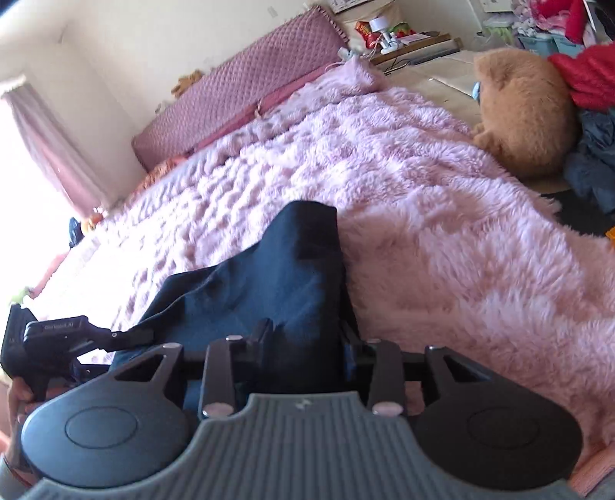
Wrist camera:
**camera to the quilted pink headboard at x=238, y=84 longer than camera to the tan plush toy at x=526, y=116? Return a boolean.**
true

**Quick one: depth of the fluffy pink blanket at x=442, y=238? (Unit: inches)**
Roughly 6.8 in.

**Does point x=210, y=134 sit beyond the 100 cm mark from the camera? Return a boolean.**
true

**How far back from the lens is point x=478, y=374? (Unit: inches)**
Close to 2.6 in.

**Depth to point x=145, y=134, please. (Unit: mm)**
About 2038 mm from the camera.

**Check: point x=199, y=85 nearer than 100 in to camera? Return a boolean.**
true

